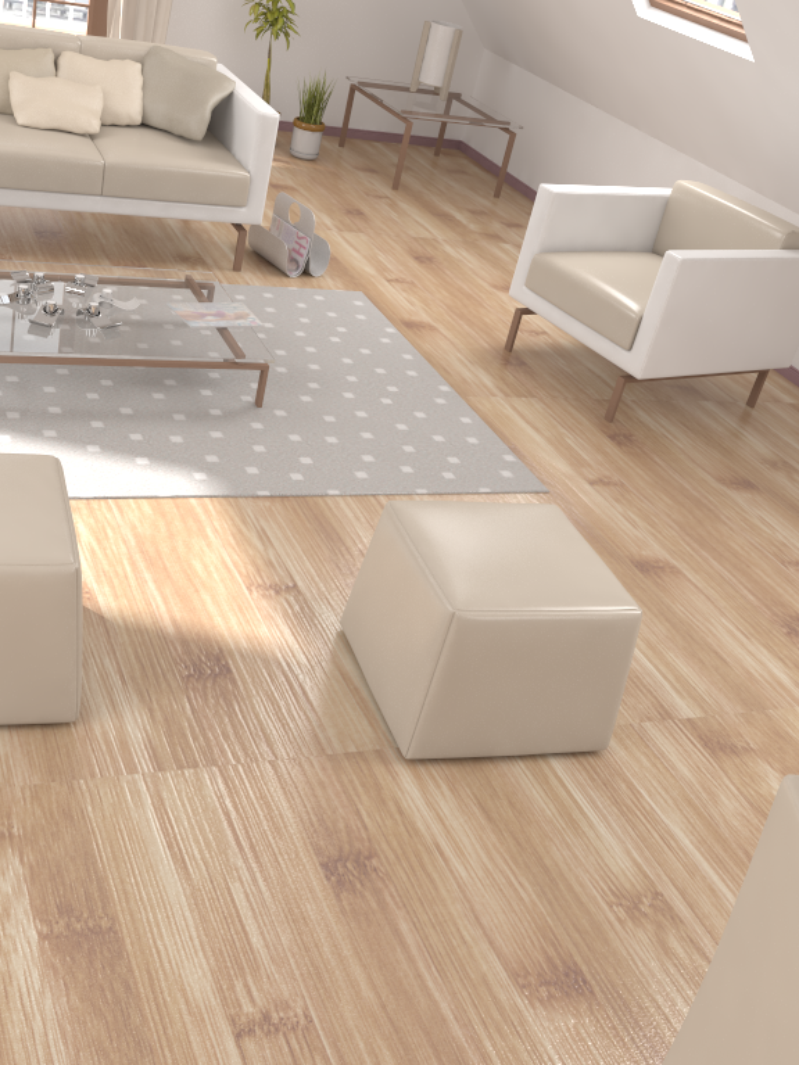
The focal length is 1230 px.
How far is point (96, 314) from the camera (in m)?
3.758
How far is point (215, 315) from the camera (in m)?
4.024
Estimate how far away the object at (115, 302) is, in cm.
392.2
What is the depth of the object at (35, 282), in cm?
393.9
